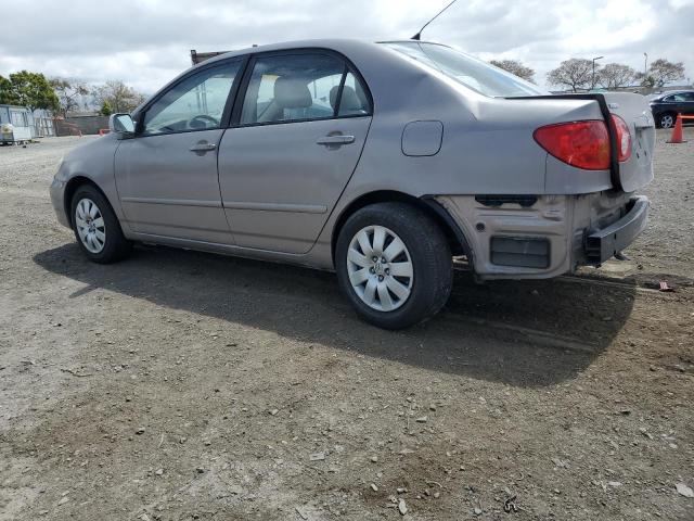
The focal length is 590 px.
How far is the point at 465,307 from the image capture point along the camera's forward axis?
13.1ft

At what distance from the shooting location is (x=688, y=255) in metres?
4.85

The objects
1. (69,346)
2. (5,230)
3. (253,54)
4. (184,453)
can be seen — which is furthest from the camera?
(5,230)

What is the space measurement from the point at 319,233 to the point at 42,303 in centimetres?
222

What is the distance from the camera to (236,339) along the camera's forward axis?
3625 millimetres

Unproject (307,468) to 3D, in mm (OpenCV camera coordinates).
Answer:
(-158, 827, 2352)

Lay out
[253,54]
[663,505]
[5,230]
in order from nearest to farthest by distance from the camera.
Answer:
1. [663,505]
2. [253,54]
3. [5,230]

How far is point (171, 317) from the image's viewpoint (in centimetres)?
406

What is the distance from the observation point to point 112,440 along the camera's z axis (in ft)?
8.55

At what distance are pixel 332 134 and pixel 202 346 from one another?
5.01 ft

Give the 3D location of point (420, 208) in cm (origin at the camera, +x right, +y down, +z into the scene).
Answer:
(43, -30, 347)

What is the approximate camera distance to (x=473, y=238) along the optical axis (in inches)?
128

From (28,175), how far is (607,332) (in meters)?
13.1

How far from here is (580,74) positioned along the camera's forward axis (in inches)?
3086

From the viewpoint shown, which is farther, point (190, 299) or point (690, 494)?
point (190, 299)

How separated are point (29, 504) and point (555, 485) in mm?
1971

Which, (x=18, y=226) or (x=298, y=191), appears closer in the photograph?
(x=298, y=191)

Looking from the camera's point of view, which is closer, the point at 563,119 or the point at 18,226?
the point at 563,119

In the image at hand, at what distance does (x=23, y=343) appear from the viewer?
3.69 meters

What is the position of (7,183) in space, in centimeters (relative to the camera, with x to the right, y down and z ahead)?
(-670, -151, 1164)

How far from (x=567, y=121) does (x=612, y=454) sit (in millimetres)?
1592

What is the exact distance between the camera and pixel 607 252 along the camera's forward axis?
3115 mm

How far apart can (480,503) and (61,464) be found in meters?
1.71
